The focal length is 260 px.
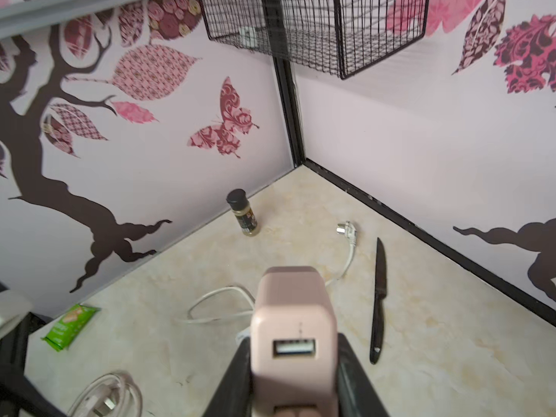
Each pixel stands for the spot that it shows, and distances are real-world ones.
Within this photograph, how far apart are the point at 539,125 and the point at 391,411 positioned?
38.3 centimetres

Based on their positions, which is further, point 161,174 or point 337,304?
point 161,174

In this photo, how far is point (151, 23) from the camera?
48.0 cm

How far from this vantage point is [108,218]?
1.985ft

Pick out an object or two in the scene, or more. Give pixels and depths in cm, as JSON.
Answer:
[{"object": "pink plug", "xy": [290, 300], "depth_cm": 7.9}]

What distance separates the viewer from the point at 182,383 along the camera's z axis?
415 mm

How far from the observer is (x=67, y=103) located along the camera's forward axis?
18.66 inches

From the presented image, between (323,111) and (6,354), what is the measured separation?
797mm

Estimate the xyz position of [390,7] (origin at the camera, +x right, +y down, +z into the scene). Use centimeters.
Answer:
(16.3, -27.0, 35.5)

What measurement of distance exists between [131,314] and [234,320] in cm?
21.9

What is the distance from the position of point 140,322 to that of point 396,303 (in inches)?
18.45

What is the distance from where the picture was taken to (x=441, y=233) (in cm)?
48.5

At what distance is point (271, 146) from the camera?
74.2 cm

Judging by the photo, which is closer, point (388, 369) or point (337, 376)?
point (337, 376)

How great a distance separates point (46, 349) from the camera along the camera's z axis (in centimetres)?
51.7

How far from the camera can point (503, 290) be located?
400mm

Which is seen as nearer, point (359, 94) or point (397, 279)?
point (397, 279)

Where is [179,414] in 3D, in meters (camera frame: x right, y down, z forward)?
(-0.141, 0.279, 0.387)
